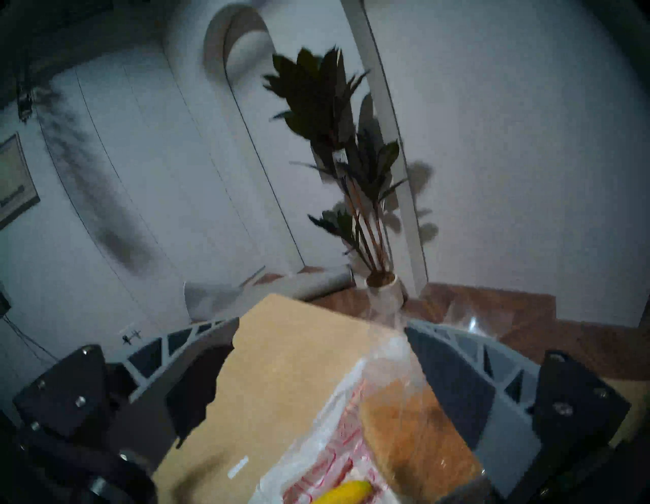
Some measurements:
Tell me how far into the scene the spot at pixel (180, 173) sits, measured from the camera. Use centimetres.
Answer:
I'd estimate 204.5 cm.
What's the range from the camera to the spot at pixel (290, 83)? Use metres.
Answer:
It's about 0.983 m away.
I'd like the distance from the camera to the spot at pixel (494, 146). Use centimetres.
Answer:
Close to 106.3 cm.
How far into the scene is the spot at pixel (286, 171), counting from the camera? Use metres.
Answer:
Its depth is about 2.004 m.
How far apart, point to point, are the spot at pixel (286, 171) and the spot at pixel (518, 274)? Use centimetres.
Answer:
About 177.6 cm apart.
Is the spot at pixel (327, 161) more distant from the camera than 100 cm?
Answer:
Yes.
